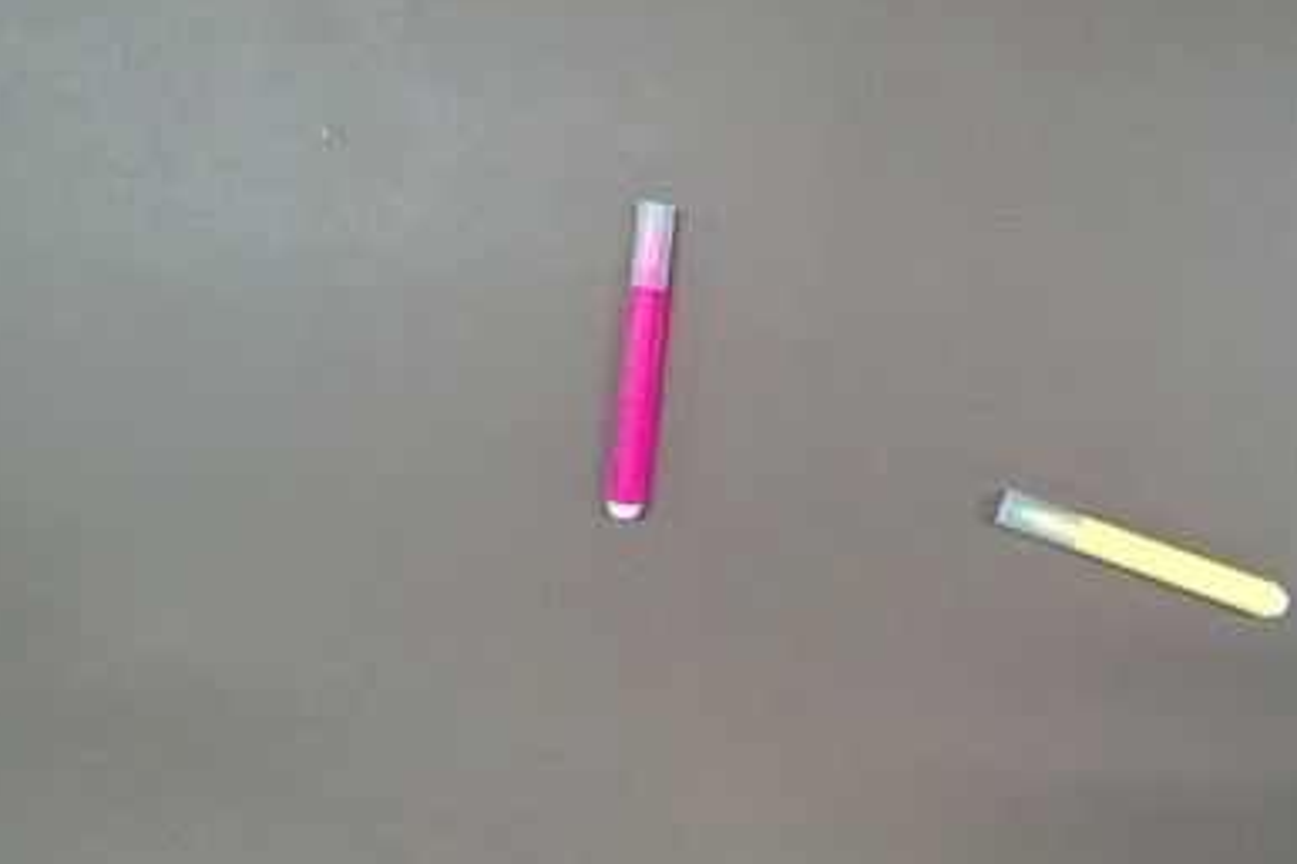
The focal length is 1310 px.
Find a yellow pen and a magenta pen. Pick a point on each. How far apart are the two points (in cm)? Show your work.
Yellow pen: pixel (1076, 532), depth ~ 56.4 cm
Magenta pen: pixel (656, 216), depth ~ 54.2 cm
Difference in the image plane ~ 22.2 cm
Depth difference = 56.4 - 54.2 = 2.2 cm
Distance = sqrt(difference in the image plane**2 + depth difference**2) = sqrt(22.2**2 + 2.2**2) = 22.3 cm
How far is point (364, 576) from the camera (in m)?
0.568
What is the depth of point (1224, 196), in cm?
55.1
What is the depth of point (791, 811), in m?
0.583
